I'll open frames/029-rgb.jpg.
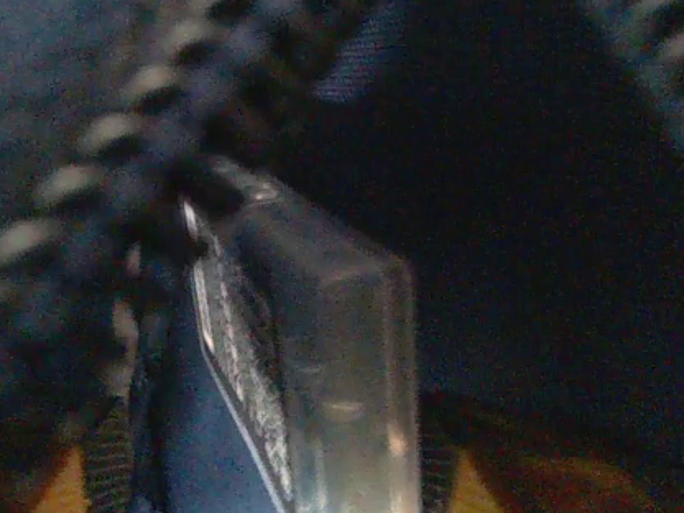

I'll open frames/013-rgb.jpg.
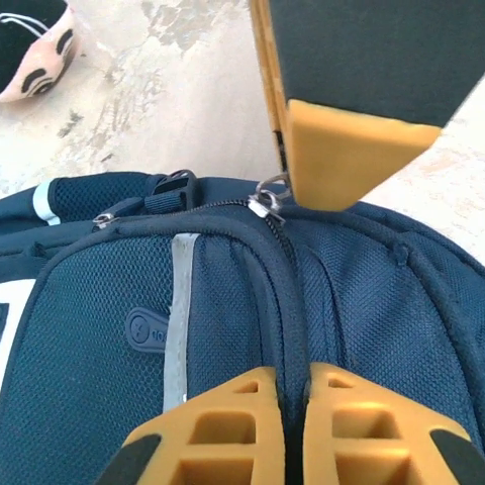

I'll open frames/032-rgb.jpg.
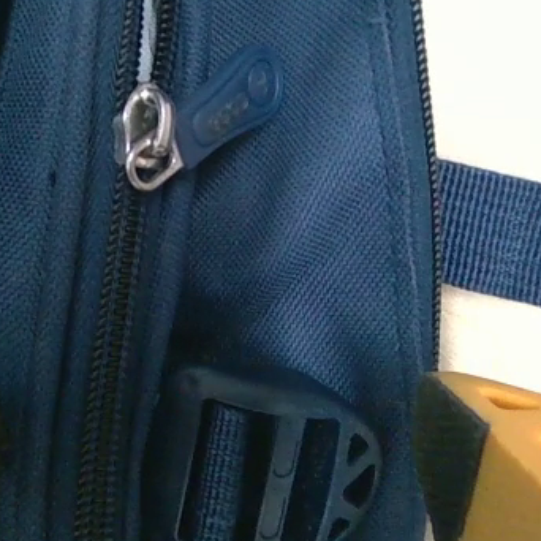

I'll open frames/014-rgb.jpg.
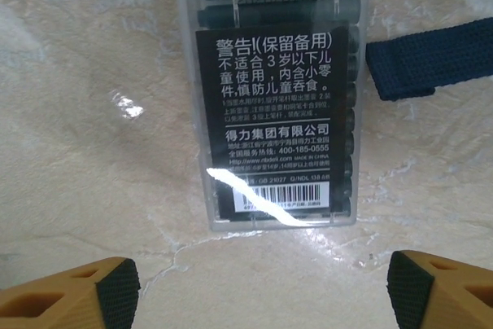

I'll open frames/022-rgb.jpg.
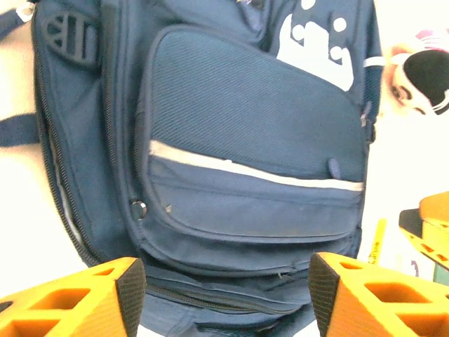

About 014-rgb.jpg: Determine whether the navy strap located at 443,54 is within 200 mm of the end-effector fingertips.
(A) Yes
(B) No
A
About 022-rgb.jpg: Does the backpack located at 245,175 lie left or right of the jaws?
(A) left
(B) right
B
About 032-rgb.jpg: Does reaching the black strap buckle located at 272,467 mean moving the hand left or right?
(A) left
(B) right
B
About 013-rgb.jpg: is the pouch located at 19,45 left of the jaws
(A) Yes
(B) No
A
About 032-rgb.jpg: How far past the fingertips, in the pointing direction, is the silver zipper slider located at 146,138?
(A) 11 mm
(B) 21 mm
B
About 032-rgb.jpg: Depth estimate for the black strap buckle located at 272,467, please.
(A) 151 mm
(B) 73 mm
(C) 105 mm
C
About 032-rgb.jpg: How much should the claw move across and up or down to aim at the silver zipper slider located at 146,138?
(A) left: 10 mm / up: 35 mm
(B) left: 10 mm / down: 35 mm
A
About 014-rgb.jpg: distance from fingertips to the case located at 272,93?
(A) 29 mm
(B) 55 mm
B
